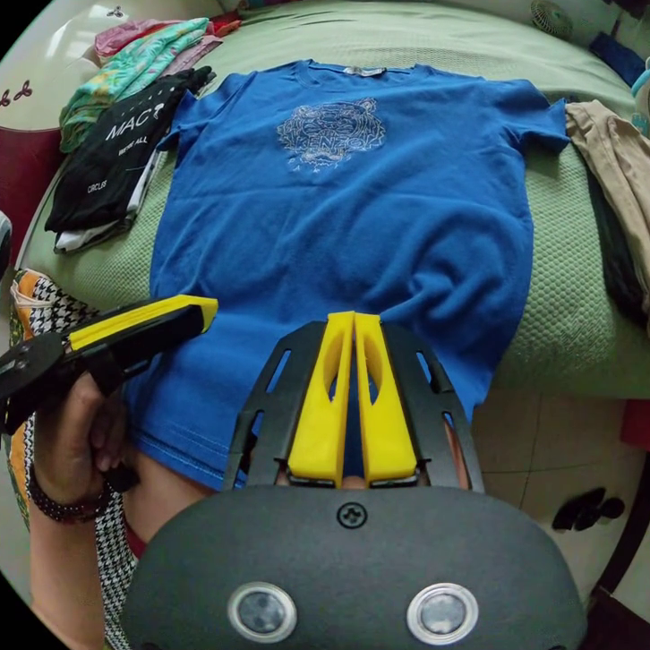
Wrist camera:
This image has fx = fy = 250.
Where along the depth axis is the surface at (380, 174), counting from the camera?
22.0 cm
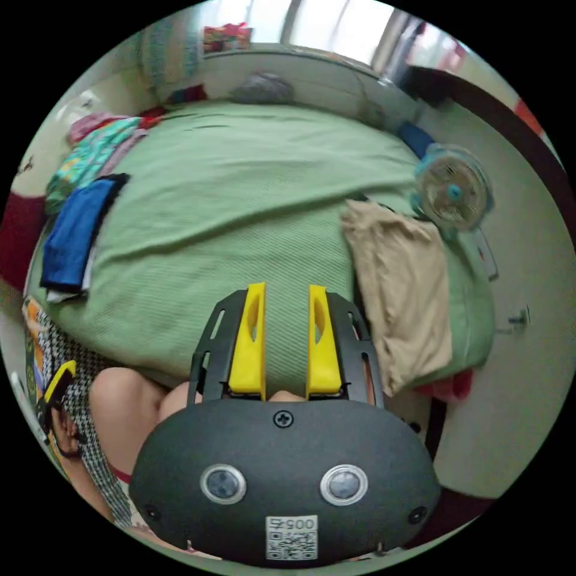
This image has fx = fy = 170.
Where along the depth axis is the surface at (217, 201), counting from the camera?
33.3 cm
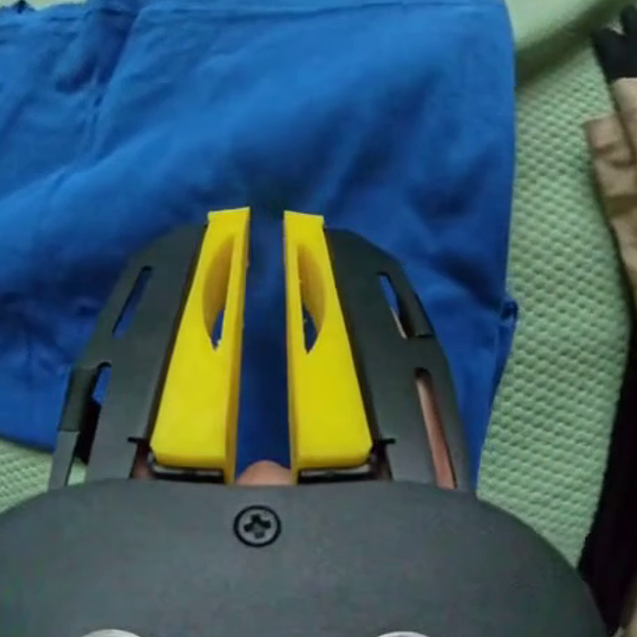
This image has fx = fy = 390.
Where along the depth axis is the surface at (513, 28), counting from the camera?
16.8 cm
